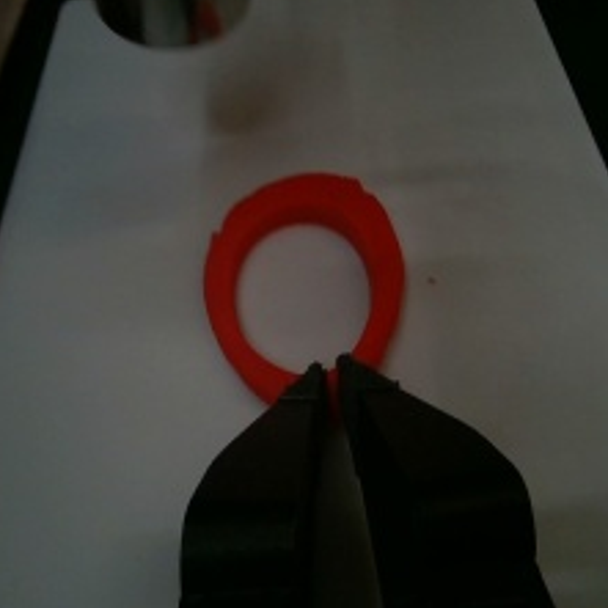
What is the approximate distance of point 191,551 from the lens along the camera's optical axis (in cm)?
7.0

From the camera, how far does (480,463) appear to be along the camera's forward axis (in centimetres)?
7.7

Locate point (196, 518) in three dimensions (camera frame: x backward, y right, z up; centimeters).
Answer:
(-7.2, -1.8, -2.7)

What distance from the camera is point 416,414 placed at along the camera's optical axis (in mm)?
99

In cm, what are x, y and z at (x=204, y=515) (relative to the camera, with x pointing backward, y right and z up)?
(-7.2, -1.7, -2.7)

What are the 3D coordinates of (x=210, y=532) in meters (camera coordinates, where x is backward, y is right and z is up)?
(-0.071, -0.015, -0.028)

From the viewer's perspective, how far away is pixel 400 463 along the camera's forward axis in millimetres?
81

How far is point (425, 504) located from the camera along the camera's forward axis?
0.234 ft

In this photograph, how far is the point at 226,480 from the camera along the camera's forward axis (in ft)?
0.261

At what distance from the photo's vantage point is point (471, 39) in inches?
9.25

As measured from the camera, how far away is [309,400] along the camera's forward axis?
11.3cm

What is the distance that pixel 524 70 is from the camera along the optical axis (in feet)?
0.731
